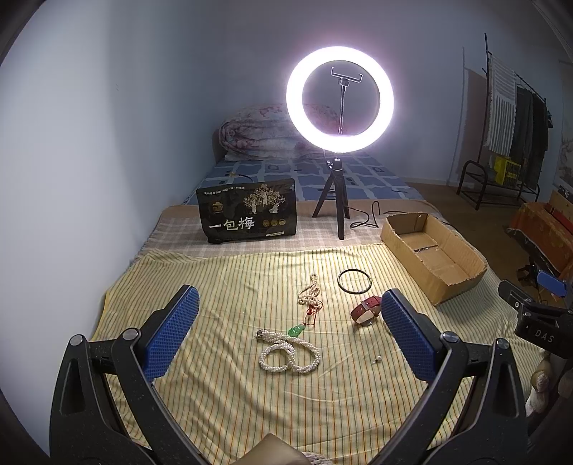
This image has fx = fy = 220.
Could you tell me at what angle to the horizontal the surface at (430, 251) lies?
1 deg.
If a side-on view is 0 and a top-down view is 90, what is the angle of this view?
34 deg.
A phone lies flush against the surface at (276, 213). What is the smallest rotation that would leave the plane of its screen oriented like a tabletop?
76 deg.
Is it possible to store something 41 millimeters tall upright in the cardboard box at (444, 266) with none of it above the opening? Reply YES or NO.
YES.
